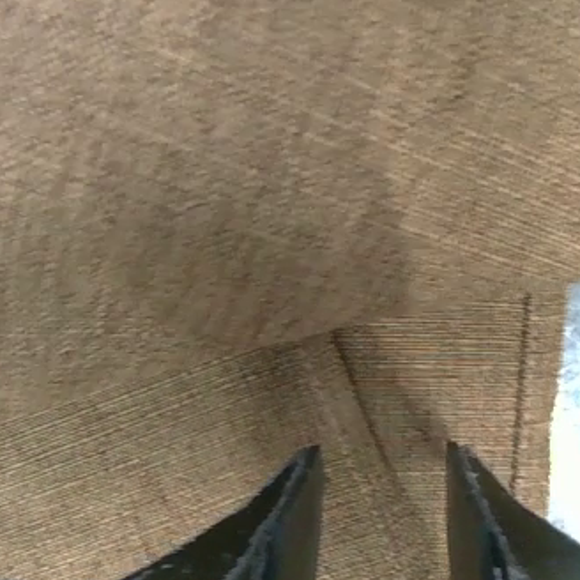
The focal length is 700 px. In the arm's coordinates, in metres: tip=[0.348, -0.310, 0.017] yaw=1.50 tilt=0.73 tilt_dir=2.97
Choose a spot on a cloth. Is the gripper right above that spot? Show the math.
Cloth: at (174, 218)
Going straight down, the gripper lands at: (380, 460)
Gap right in the image: about -0.038 m
Gap up in the image: about 0.050 m
Image right, in the arm's axes = (cos(yaw), sin(yaw)) = (cos(1.50), sin(1.50)) = (0.071, 0.997)
Image up, in the arm's axes = (-sin(yaw), cos(yaw)) = (-0.997, 0.071)
Move = gap right * image right + gap up * image up = -0.038 * (0.071, 0.997) + 0.050 * (-0.997, 0.071) = (-0.053, -0.034) m
Goal = tip + move = (0.348, -0.310) + (-0.053, -0.034) = (0.295, -0.344) m
Distance to move = sqrt((-0.053)^2 + (-0.034)^2) = 0.063 m
Lined up (within 0.02 m)? 0.063 >= 0.02, so no
